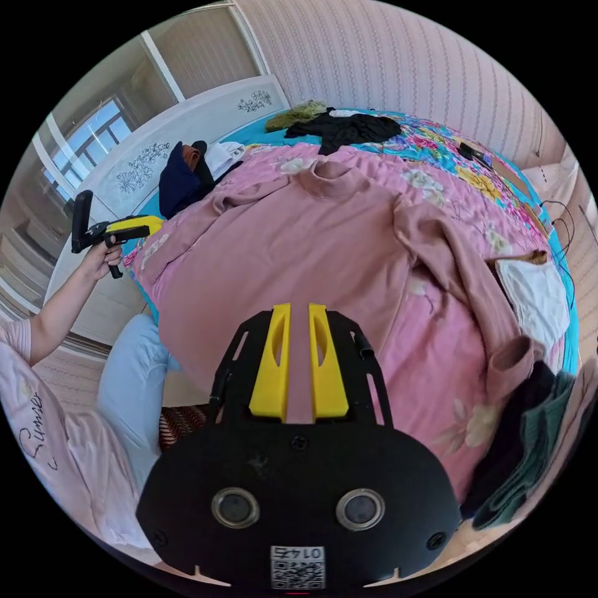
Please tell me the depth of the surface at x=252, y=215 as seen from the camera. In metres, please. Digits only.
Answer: 0.432
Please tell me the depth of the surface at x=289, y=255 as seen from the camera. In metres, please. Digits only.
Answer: 0.358
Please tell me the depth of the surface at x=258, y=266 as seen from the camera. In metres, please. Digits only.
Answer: 0.363
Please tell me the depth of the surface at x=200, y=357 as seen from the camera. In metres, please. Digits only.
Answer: 0.318
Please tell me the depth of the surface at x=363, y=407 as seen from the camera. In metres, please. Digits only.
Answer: 0.058
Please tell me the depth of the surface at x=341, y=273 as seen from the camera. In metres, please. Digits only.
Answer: 0.314
